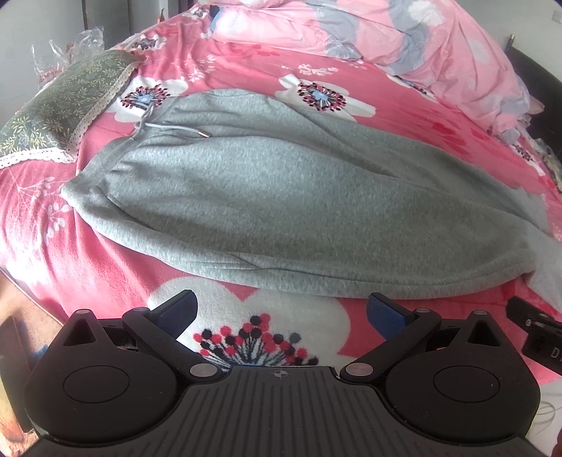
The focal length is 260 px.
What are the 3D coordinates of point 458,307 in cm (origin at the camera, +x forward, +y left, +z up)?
(27.7, -22.7, -9.6)

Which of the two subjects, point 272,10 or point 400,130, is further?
point 272,10

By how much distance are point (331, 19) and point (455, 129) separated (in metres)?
0.52

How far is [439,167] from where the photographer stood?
43.2cm

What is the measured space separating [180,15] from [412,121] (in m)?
1.30

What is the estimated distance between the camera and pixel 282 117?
463 millimetres

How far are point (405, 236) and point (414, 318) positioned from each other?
0.27m

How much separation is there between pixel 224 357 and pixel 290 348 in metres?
0.07

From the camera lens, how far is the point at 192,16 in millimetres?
976

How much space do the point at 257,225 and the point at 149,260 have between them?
5.14 inches

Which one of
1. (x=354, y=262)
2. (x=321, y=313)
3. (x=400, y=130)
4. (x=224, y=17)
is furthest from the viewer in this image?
(x=224, y=17)

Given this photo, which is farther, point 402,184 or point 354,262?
point 402,184

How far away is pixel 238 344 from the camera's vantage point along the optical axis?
234 millimetres

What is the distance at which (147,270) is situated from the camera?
25.4 cm

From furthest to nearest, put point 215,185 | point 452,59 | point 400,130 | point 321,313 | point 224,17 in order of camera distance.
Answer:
point 224,17, point 452,59, point 400,130, point 215,185, point 321,313

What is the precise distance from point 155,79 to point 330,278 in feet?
2.15

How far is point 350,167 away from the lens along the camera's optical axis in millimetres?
350

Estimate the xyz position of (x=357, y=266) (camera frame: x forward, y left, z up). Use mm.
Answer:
(291, -84, -37)

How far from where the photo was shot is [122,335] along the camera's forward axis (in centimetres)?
8.0

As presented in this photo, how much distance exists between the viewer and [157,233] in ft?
0.86

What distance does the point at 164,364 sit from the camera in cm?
6.0

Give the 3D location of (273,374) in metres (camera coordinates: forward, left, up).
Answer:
(0.061, 0.002, -0.036)
